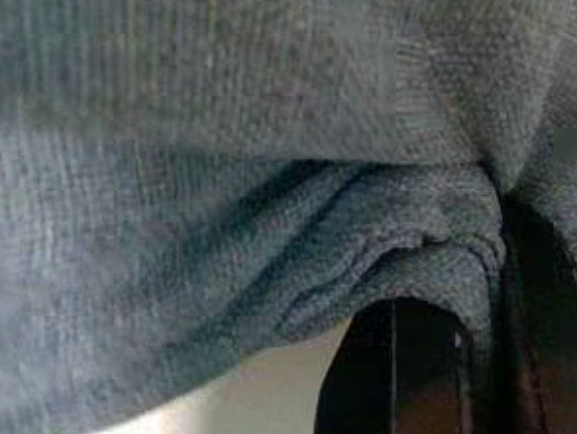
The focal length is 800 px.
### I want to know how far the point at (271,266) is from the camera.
The point at (271,266) sits 3.3 inches from the camera.

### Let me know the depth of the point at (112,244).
The image puts the point at (112,244) at a depth of 3.1 inches.

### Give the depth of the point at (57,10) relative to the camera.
The range from the camera to the point at (57,10) is 2.4 inches.

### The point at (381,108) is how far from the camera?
Measured from the camera, the point at (381,108) is 2.9 inches away.

